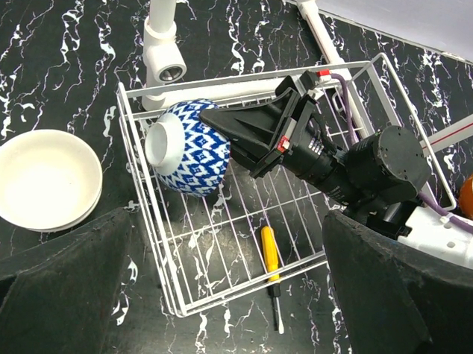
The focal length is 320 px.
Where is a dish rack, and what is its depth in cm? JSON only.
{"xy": [202, 240], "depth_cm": 45.9}
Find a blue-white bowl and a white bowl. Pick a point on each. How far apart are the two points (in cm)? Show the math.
Blue-white bowl: at (186, 148), depth ≈ 33.2 cm
White bowl: at (44, 171), depth ≈ 39.1 cm
Difference across the image ≈ 18.4 cm
Depth difference = 39.1 - 33.2 = 5.9 cm
Distance = √(difference across the image² + depth difference²) = √(18.4² + 5.9²) = 19.3 cm
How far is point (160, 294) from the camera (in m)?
0.422
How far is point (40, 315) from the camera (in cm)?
7.9
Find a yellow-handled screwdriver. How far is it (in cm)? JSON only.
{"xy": [270, 253], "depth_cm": 46.7}
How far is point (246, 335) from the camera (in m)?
0.436
